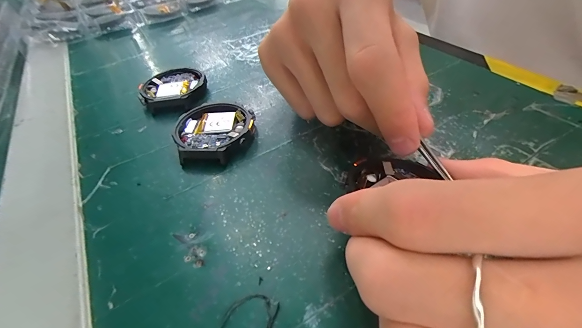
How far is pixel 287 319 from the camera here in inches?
4.15

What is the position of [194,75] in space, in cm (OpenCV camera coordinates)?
(-7.9, -7.2, 23.2)

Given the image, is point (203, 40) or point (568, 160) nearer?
point (568, 160)

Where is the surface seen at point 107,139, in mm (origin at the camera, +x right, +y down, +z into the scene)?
(-124, -17, 193)

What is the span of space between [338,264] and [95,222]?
0.396 feet

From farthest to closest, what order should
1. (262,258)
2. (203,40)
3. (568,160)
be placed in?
(203,40)
(568,160)
(262,258)

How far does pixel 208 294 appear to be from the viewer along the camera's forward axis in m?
0.114

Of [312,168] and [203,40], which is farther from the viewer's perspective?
[203,40]

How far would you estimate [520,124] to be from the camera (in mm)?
168

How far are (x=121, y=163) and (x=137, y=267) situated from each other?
0.248 feet

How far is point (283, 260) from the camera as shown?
0.121 m

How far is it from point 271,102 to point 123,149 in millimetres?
102

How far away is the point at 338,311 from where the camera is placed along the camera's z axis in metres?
0.106

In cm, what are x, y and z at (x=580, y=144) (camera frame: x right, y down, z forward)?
(15.6, -1.0, 15.4)

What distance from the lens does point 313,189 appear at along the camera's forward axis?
0.147 metres

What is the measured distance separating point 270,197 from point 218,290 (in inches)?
1.95

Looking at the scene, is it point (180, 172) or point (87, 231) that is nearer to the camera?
point (87, 231)

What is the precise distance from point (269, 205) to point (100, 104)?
0.569ft

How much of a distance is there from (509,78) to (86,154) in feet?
0.963

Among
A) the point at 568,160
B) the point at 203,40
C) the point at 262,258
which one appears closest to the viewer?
the point at 262,258

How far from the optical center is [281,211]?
0.455 ft

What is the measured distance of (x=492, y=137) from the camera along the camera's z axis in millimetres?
160

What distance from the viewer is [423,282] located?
0.065m
